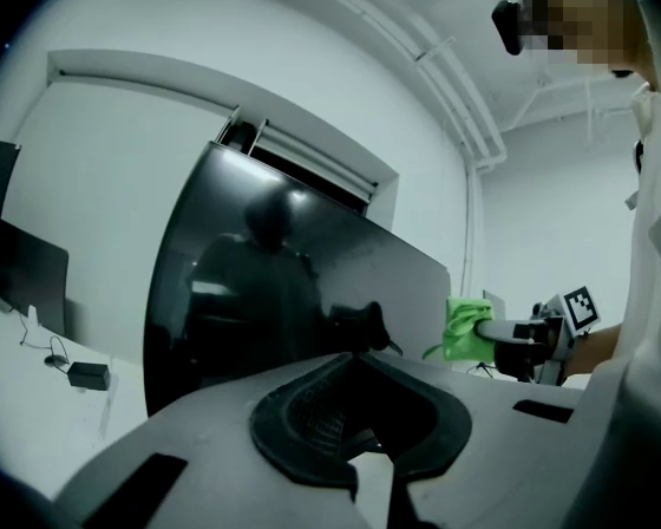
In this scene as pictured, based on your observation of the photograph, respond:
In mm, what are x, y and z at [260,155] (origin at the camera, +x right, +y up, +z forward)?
(-353, 532, 778)

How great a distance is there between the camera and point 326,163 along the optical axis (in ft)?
2.86

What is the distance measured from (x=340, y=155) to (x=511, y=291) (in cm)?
181.6

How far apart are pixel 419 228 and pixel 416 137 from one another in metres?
0.70

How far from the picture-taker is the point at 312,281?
21.0cm

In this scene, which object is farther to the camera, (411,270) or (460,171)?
(460,171)

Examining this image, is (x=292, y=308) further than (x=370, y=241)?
No

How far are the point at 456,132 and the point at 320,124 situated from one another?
5.400 feet

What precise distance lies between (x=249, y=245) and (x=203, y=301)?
7.1 centimetres

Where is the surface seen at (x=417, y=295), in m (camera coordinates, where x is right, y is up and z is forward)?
(0.171, -0.063, 0.324)

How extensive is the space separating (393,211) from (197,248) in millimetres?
884

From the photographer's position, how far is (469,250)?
1.36 metres

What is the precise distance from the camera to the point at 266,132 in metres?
0.71

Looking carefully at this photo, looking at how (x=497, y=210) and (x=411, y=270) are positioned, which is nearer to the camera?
(x=411, y=270)

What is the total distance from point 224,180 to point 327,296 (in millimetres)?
179

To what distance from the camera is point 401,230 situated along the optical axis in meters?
0.88

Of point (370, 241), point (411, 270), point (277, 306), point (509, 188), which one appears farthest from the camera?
point (509, 188)

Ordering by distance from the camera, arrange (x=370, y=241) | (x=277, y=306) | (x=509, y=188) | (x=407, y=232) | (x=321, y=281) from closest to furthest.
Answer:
(x=277, y=306)
(x=321, y=281)
(x=370, y=241)
(x=407, y=232)
(x=509, y=188)

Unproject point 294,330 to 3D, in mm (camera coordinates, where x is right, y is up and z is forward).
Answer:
(-40, -71, 188)

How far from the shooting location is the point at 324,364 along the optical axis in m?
0.10

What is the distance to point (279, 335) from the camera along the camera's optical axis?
178 mm

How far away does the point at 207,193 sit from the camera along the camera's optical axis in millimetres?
162

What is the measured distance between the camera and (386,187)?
0.96 meters
